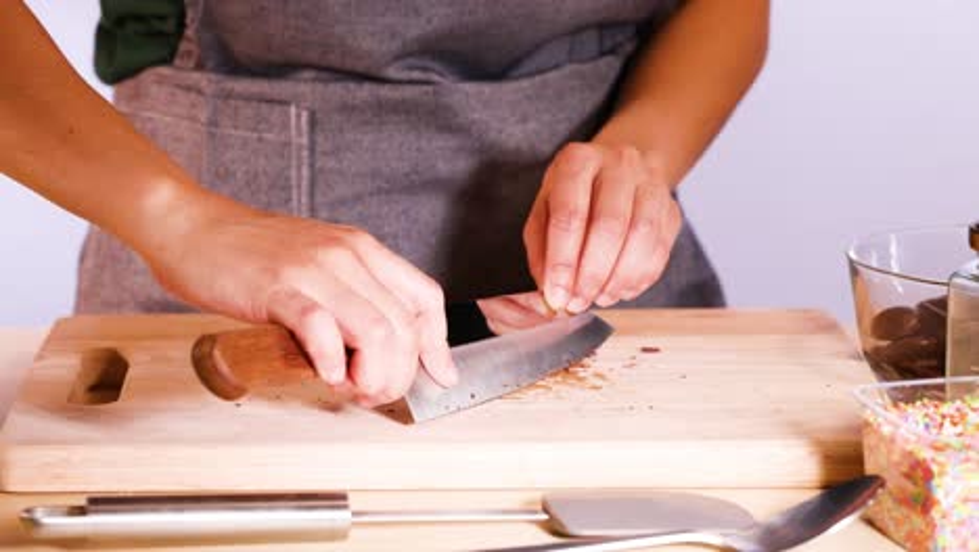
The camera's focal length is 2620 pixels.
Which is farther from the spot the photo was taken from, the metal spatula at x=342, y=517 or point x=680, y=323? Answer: I'd go with point x=680, y=323.
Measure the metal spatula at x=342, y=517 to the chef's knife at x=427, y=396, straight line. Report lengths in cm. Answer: I get 13.1 centimeters.
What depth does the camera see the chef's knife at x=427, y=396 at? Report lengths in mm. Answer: Around 1330 millimeters.
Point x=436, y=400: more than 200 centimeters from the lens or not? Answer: Nope.
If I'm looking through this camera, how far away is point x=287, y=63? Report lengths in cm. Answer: I'd estimate 157.9 centimeters.
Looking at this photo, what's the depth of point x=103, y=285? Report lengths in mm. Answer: Around 1682 millimeters.
